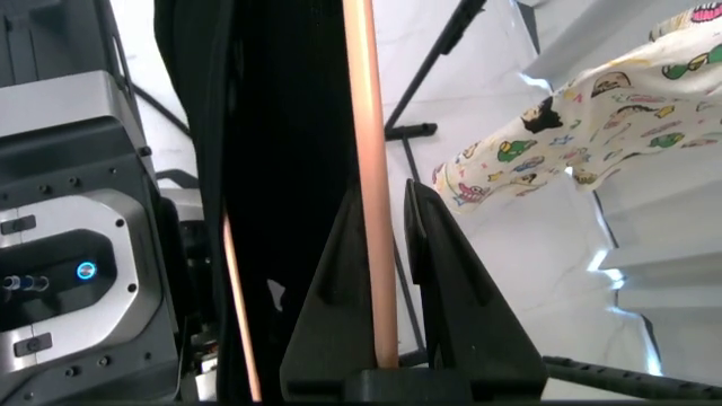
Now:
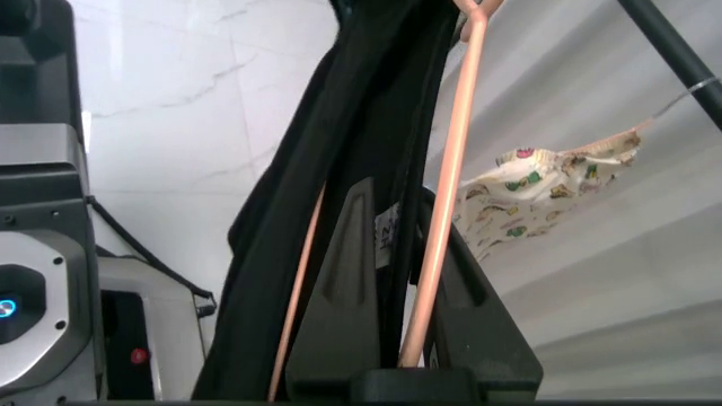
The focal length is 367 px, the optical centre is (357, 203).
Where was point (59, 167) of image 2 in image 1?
[104, 121]
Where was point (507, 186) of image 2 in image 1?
[664, 72]
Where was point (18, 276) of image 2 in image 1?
[89, 240]
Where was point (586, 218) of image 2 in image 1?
out of view
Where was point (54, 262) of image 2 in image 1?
[117, 224]
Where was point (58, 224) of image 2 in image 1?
[117, 183]
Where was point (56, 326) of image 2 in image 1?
[129, 289]
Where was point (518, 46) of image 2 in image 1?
out of view
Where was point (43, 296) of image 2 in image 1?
[112, 259]
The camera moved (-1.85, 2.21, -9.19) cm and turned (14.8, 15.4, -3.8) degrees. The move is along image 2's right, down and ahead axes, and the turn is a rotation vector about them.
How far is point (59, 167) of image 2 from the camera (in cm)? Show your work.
Match in image 1: (104, 121)
Lens distortion: small
Without the rotation = (104, 121) rotated by (-14.8, -15.4, 3.8) degrees = (-61, 185)
Parallax in x = -61 − 59 = -120 px
Pixels from centre = -61 − 357 = -418 px
Depth = (focal length × move right − pixels from centre × move ahead) ÷ parallax = (367 × (-1.85) − (-418) × (-9.19)) ÷ (-120) = (-678.95 − 3841.42) ÷ (-120) = -4520.37 ÷ (-120) = 37.7 cm
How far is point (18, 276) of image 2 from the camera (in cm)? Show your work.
Match in image 1: (89, 240)
Lens distortion: small
Without the rotation = (89, 240) rotated by (-14.8, -15.4, 3.8) degrees = (-141, 340)
Parallax in x = -141 − 18 = -159 px
Pixels from centre = -141 − 357 = -498 px
Depth = (focal length × move right − pixels from centre × move ahead) ÷ parallax = (367 × (-1.85) − (-498) × (-9.19)) ÷ (-159) = (-678.95 − 4576.62) ÷ (-159) = -5255.57 ÷ (-159) = 33.1 cm
